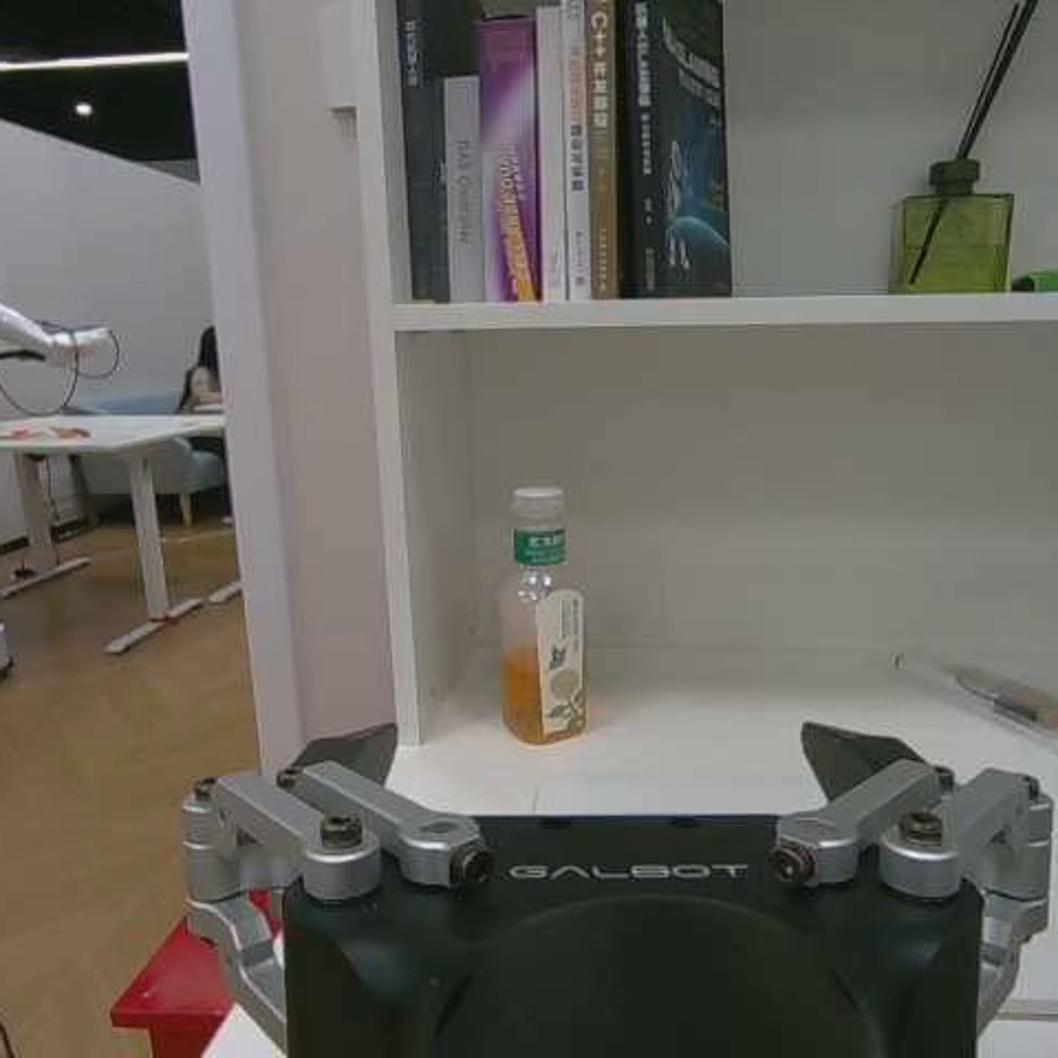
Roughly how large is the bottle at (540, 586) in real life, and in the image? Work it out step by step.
Physical span ≈ 20.6 cm
Opposite edges: (538, 487), (544, 743)
Span in the image = √((544 - 538)² + (743 - 487)²) = 256 px
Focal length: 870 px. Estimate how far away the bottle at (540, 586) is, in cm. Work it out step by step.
Depth = focal length × physical span / span in the image = 870 × 20.6 / 256 = 70.0 cm
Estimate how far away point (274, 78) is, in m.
0.826
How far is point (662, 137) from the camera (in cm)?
63.0
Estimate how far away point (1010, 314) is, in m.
0.527
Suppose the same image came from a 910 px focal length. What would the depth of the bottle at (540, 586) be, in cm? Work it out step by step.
Depth = focal length × physical span / span in the image = 910 × 20.6 / 256 = 73.2 cm
